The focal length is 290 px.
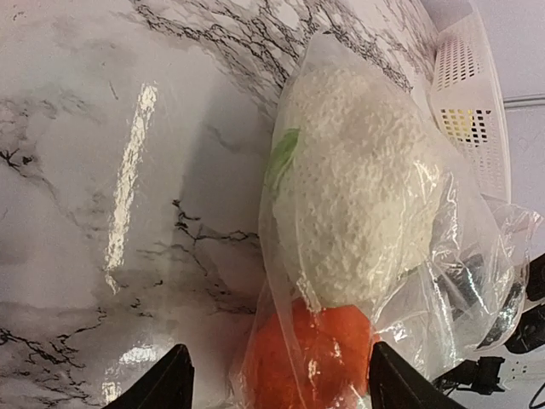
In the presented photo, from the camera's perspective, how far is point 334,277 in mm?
91

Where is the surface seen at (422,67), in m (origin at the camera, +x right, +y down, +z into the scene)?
(0.217, -0.213, 0.357)

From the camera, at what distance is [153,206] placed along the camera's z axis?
0.368 ft

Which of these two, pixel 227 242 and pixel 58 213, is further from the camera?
pixel 227 242

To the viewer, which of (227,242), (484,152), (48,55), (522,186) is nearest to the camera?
(48,55)

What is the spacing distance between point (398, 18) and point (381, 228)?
1.205ft

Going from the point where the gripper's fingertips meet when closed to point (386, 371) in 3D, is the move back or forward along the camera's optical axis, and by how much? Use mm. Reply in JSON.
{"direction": "back", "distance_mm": 21}

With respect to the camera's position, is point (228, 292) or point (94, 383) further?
point (228, 292)

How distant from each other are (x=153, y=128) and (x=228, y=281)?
80 millimetres

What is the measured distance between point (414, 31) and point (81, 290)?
19.39 inches

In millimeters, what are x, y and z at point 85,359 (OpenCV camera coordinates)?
(-78, 61, 88)

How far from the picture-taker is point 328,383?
0.084 metres

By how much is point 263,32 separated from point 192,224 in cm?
12.0

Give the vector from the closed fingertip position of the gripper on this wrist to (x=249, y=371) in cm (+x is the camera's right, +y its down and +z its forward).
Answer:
(-1.2, 1.2, 1.1)

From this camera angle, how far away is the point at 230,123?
0.452 feet

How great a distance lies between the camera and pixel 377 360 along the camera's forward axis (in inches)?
3.08

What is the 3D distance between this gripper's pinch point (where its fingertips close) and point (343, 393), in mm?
25

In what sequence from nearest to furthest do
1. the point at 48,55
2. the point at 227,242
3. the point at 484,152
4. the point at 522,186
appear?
the point at 48,55 → the point at 227,242 → the point at 484,152 → the point at 522,186

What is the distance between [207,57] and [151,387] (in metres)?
0.139

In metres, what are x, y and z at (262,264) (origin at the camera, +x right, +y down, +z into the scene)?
(-0.008, 0.029, 0.151)

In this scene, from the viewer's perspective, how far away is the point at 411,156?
0.097m

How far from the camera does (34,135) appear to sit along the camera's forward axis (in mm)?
77

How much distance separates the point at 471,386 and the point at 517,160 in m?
0.658

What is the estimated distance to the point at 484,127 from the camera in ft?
1.001

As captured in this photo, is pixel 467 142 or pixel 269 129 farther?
pixel 467 142

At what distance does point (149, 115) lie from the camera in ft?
0.359

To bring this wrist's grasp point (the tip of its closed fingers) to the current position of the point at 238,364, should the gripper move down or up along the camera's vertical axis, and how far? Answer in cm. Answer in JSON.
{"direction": "down", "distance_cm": 3.0}
